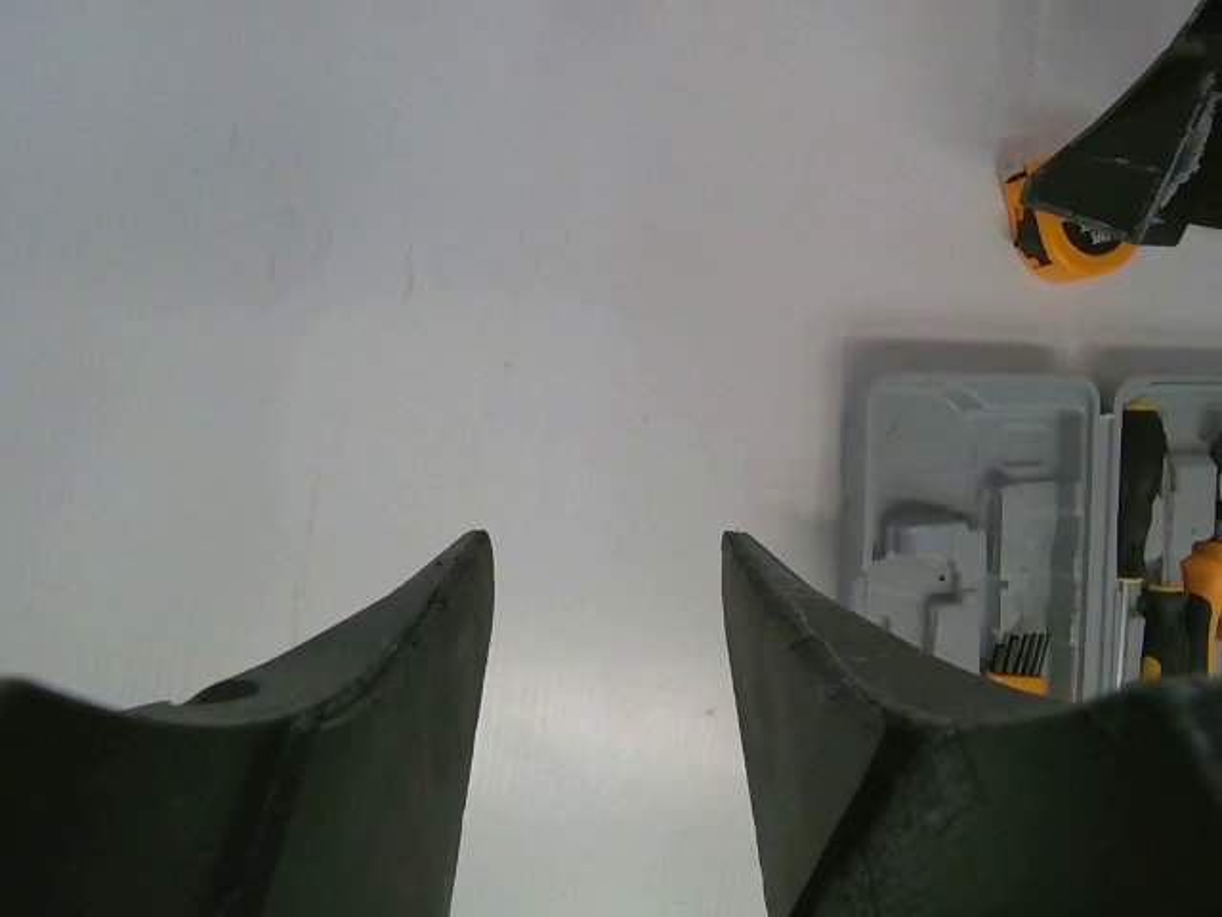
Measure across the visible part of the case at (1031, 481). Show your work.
True size: about 13.8 cm
Edges: (1028, 670), (1034, 374)
Size in pixels = sqrt((1034 - 1028)^2 + (670 - 374)^2) = 296 px
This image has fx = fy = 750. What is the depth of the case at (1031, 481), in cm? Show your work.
Depth = focal length * true size / size in pixels = 750 * 13.8 / 296 = 35.0 cm
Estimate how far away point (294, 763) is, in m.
0.06
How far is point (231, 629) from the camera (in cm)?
27.2
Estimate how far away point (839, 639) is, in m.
0.09
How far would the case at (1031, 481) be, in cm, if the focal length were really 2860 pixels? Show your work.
Depth = focal length * true size / size in pixels = 2860 * 13.8 / 296 = 133.3 cm
